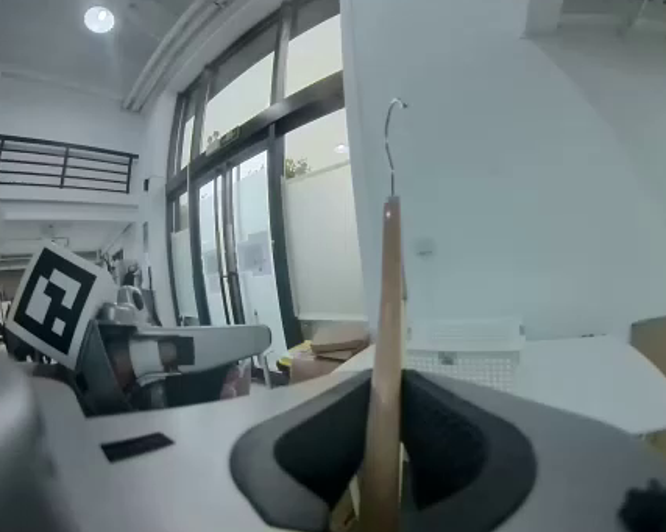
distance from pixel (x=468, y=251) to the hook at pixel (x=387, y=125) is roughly 88.3 centimeters
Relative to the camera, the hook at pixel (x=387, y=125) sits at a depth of 124.0 centimeters.
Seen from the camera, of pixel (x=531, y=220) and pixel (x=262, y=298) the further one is pixel (x=262, y=298).
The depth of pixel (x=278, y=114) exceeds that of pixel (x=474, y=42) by 112.3 centimeters.
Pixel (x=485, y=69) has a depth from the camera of 88.9 centimeters.
